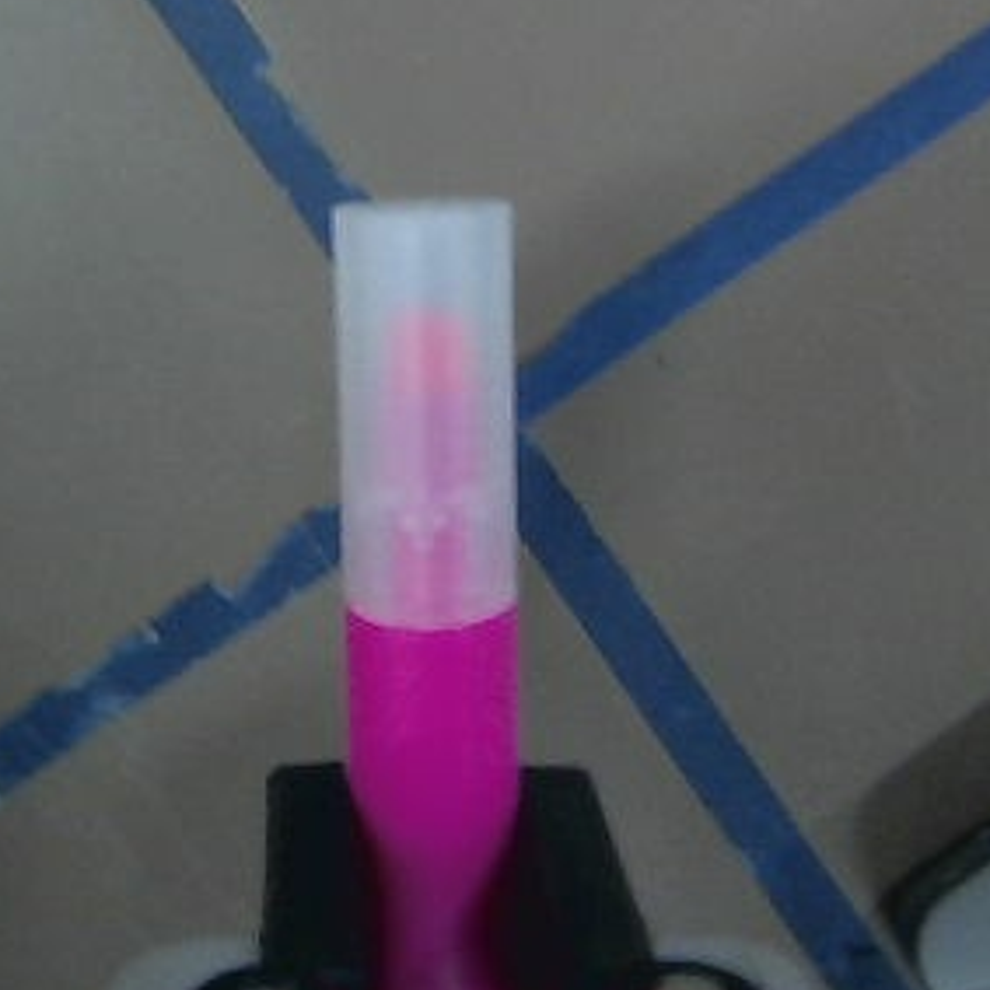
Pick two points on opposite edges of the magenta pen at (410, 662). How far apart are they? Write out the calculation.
Real size ≈ 1.6 cm
Edge pixels: (346, 664), (514, 659)
Size in pixels = √((514 - 346)² + (664 - 659)²) = 168 px
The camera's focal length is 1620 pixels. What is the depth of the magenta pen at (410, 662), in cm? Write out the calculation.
Depth = focal length · real size / size in pixels = 1620 · 1.6 / 168 = 15.4 cm
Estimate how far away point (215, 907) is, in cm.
24.6
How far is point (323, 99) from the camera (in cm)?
23.8
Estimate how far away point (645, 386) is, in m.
0.24
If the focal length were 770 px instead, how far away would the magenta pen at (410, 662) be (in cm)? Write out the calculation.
Depth = focal length · real size / size in pixels = 770 · 1.6 / 168 = 7.3 cm
